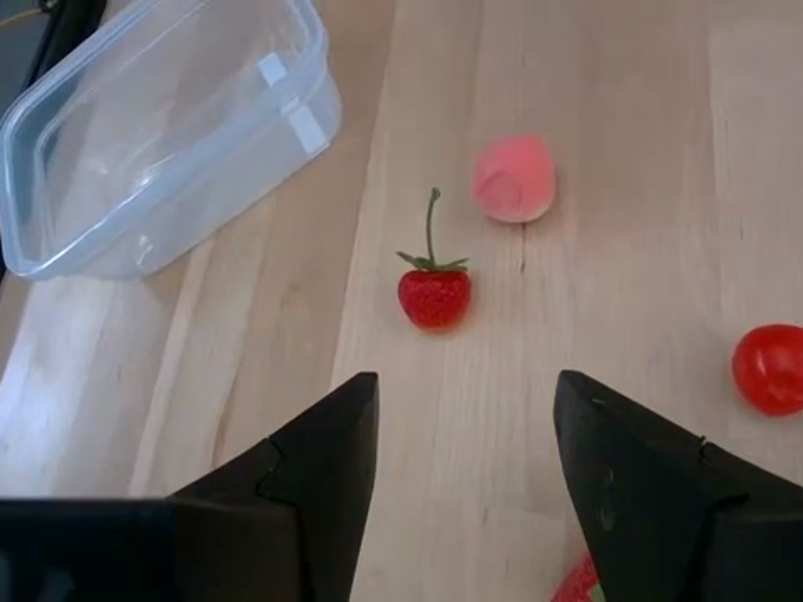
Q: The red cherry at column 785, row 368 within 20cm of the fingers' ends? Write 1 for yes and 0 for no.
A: 1
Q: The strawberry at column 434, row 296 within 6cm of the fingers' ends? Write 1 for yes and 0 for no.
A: 0
